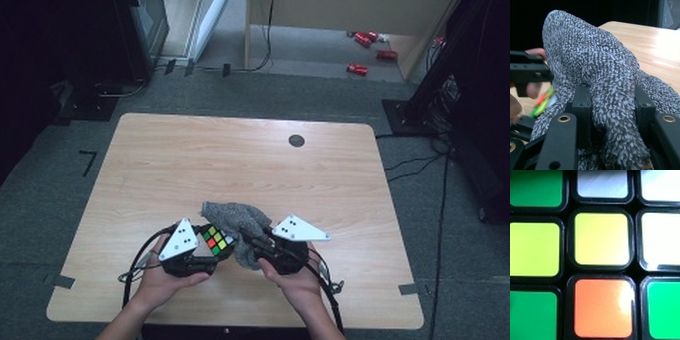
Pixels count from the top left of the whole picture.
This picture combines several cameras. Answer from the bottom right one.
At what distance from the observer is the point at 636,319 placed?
82 millimetres

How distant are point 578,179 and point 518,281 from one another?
37 mm

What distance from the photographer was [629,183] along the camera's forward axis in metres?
0.090

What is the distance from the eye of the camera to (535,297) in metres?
0.080

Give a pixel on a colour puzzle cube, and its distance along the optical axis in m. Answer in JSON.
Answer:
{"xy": [601, 265], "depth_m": 0.084}

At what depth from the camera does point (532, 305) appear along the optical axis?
7.9 centimetres

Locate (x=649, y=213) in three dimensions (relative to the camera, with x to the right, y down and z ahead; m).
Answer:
(0.017, -0.013, 0.089)

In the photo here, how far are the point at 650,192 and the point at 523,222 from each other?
42 mm

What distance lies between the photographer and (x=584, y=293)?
82 millimetres

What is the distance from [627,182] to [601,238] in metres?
0.021

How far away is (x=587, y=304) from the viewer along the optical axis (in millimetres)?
81

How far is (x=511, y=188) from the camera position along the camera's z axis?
8.4 centimetres

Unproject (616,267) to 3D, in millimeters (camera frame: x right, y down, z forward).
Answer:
(6, 4, 84)

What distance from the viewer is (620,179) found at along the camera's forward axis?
0.293ft
